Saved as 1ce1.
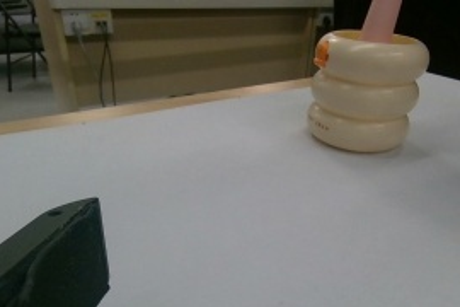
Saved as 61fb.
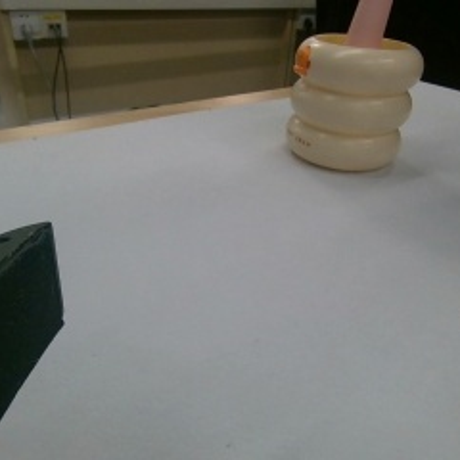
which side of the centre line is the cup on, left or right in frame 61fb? right
